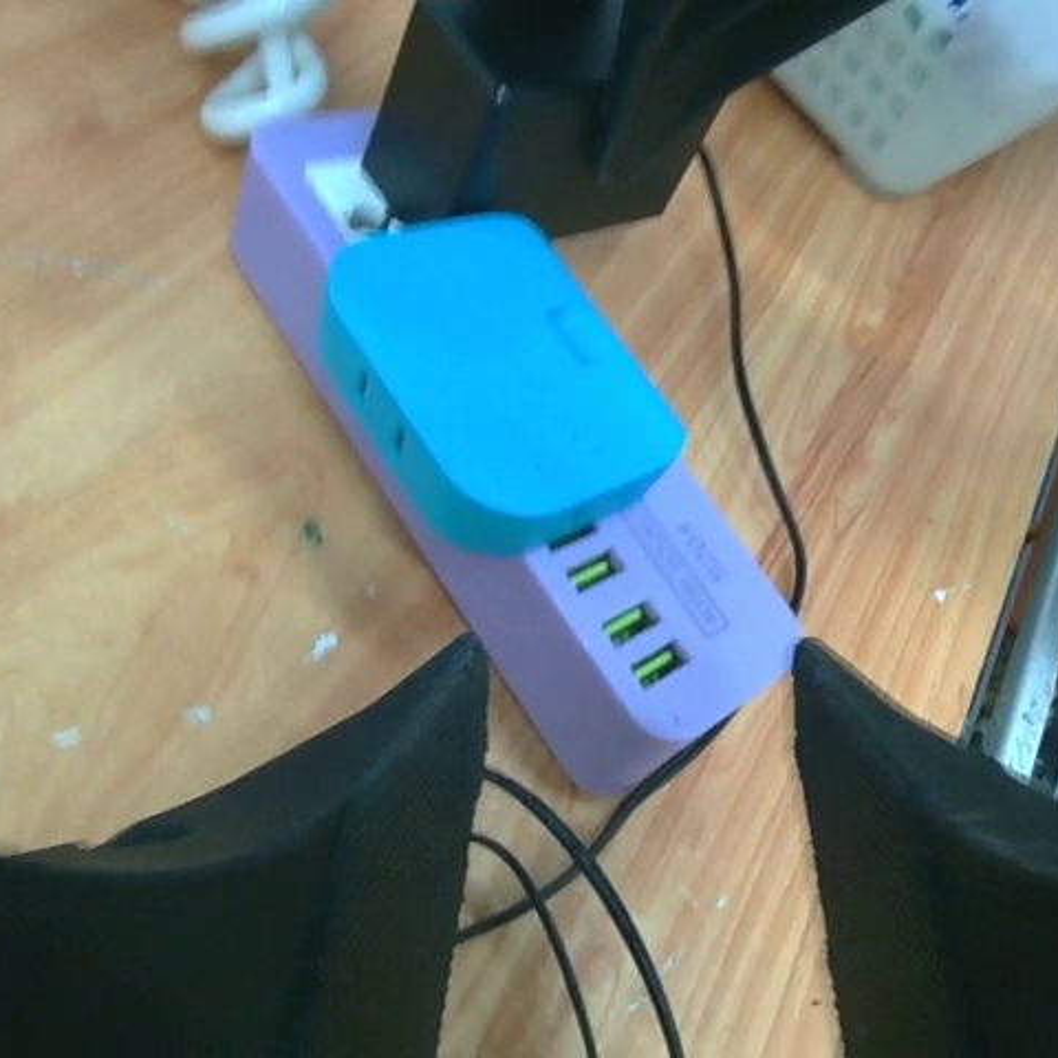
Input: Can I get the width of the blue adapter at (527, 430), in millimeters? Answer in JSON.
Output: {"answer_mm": 68}
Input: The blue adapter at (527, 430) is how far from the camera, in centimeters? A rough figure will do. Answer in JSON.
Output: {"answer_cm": 17}
